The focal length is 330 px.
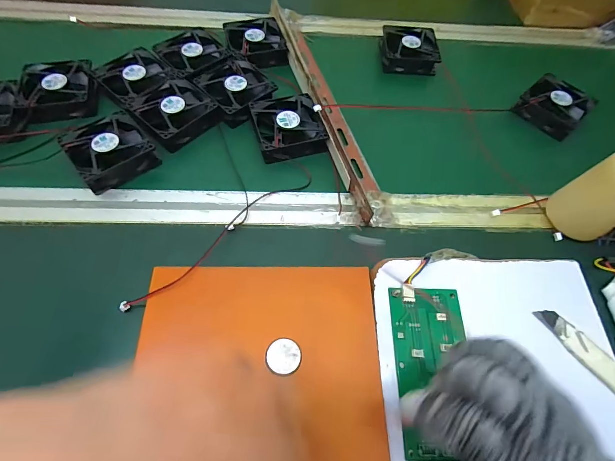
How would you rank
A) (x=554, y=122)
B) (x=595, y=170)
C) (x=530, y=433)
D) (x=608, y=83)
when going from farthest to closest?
(x=608, y=83), (x=554, y=122), (x=595, y=170), (x=530, y=433)

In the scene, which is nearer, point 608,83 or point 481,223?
point 481,223

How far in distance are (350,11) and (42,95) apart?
0.631 m

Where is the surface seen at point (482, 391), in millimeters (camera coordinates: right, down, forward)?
(93, 85, 172)

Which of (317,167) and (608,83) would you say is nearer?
(317,167)

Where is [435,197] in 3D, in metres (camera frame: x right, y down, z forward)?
(0.150, -0.039, 0.382)

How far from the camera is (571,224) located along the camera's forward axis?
352 millimetres

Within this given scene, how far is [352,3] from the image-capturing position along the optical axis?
724 millimetres

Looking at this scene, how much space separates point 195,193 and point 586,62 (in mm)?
672

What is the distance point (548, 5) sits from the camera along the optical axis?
0.523m

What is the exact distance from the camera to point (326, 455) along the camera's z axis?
235 mm

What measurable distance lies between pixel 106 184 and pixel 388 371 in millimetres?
346

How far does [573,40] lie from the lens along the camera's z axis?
0.553 meters

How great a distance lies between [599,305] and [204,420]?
37.6 cm

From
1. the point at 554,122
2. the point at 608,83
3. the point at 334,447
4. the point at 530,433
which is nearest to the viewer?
the point at 530,433

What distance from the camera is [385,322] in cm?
29.6

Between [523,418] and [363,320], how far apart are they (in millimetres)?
139

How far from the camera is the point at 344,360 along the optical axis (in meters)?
0.271

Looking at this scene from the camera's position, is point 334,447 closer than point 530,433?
No

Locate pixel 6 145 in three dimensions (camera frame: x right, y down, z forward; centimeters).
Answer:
(-35.7, -10.1, 38.7)

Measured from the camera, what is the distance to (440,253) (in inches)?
12.79

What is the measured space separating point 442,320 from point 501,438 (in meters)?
0.137

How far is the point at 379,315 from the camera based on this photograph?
29.9 cm
